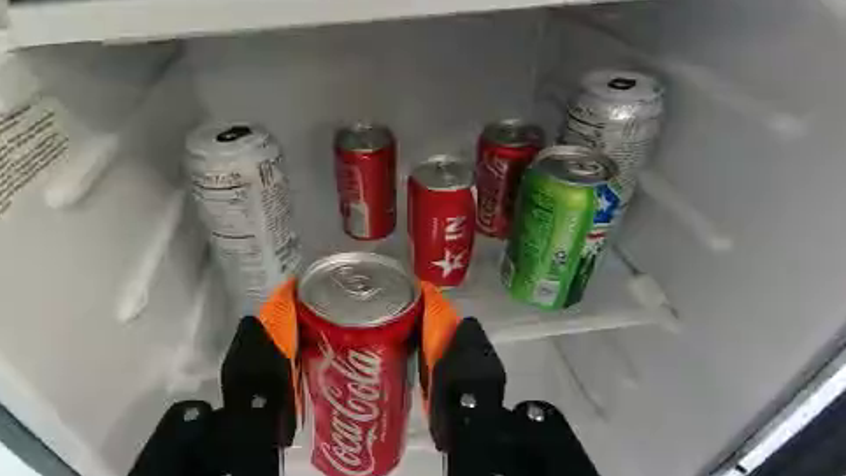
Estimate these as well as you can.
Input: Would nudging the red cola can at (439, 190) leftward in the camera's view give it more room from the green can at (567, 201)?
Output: yes
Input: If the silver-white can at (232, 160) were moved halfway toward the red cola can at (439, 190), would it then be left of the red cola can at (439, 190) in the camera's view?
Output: yes
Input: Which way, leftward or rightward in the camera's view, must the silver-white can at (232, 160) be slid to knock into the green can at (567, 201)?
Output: rightward
